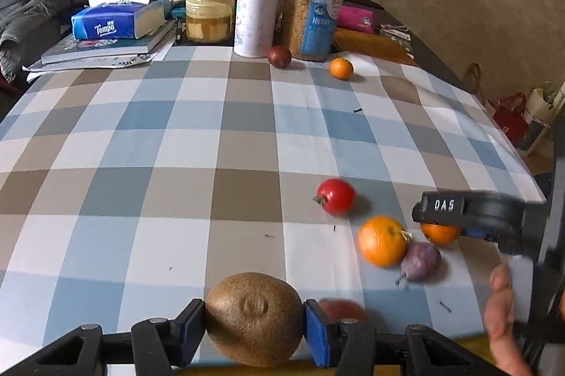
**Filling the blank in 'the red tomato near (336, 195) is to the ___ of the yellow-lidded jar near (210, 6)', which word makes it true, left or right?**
Right.

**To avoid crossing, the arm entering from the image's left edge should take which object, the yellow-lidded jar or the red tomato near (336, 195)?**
The yellow-lidded jar.

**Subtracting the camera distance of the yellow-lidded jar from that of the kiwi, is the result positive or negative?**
Negative.

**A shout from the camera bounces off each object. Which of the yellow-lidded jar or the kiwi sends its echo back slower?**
The yellow-lidded jar.

